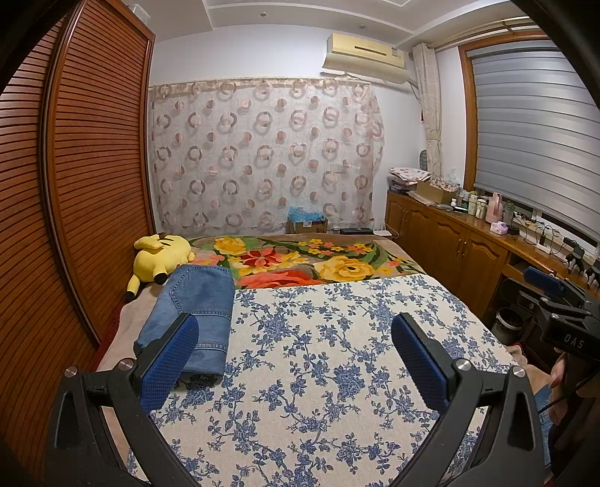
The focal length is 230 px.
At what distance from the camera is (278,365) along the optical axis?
0.329 meters

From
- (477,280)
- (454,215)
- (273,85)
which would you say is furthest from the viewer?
(273,85)

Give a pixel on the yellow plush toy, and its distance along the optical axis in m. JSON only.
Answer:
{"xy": [159, 259], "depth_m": 0.873}

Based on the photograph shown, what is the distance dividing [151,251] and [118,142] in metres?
0.515

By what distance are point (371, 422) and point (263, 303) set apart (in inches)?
12.33

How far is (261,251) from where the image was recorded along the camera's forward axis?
1.307 meters

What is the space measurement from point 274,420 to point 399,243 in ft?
6.948

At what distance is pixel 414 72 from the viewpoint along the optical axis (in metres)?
1.572

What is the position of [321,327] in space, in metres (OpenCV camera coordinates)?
(0.051, 0.139, 0.409)

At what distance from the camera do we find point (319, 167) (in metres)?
2.006

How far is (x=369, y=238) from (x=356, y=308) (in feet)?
3.948

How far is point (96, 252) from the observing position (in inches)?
23.77

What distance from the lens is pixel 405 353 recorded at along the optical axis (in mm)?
90

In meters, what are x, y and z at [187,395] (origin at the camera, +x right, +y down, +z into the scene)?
(-0.154, 0.207, 0.261)

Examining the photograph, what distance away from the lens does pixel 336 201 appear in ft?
7.018

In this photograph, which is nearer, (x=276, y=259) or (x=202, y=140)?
(x=276, y=259)

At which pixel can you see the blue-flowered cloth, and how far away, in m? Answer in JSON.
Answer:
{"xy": [319, 356], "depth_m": 0.346}

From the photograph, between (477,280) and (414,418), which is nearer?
(414,418)

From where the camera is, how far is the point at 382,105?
1.808 metres
